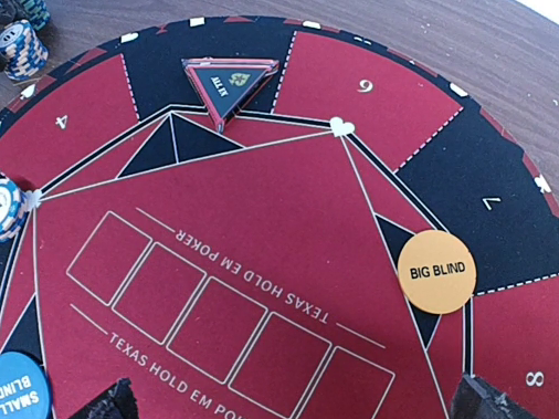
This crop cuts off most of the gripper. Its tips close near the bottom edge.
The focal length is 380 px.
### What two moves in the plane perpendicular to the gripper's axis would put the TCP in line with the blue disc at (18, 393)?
6.0 in to the left; 2.7 in down

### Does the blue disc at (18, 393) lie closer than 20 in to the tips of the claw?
yes

